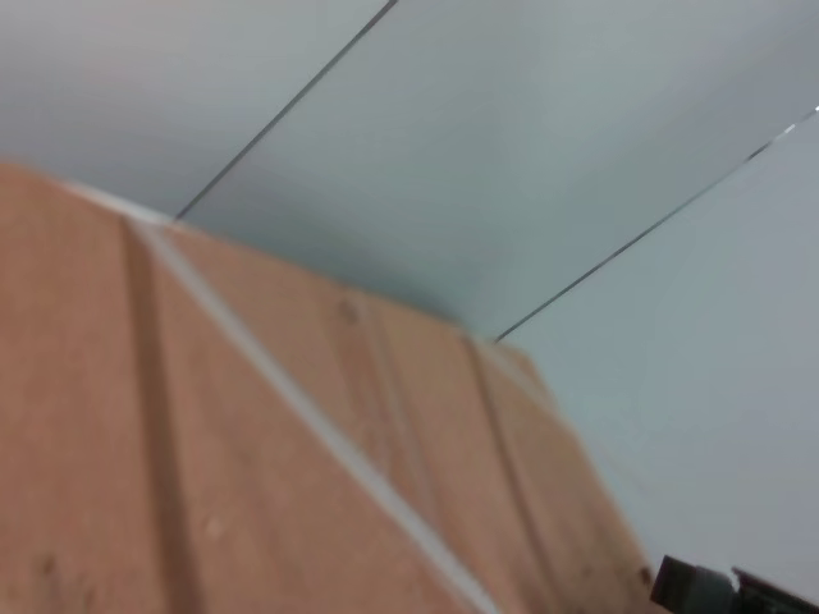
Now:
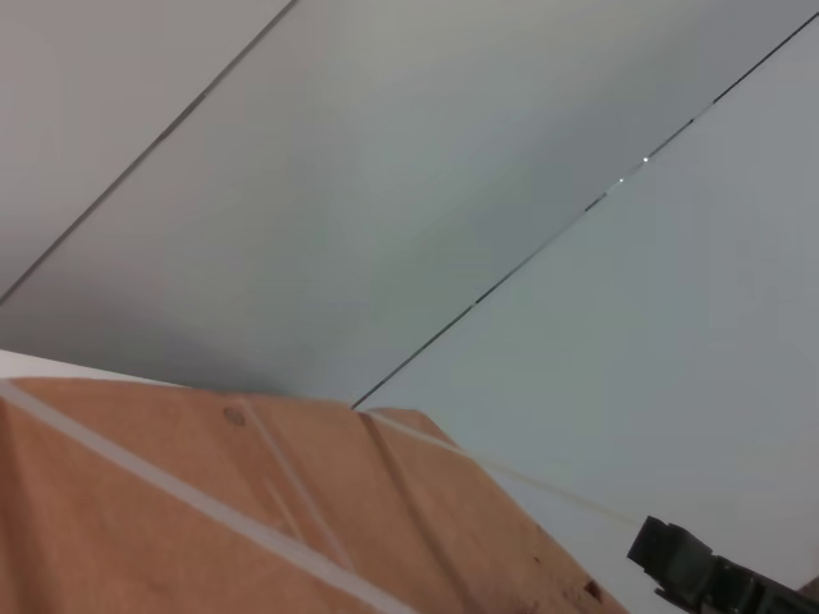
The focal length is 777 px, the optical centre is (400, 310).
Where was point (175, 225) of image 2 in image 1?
[365, 126]
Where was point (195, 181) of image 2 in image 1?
[388, 80]
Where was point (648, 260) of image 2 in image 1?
out of view
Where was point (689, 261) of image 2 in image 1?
out of view
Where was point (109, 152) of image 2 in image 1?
[312, 48]
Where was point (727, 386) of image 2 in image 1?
out of view
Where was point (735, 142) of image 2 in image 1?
out of view
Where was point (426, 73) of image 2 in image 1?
out of view
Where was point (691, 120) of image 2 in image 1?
out of view
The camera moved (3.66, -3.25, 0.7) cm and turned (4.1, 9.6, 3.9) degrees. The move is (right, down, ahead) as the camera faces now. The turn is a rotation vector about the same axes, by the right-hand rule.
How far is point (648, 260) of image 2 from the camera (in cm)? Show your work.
Match in image 1: out of view, so can't triangulate
Depth ≈ 72.5 cm
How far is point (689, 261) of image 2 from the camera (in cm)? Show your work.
Match in image 1: out of view, so can't triangulate
Depth ≈ 71.0 cm
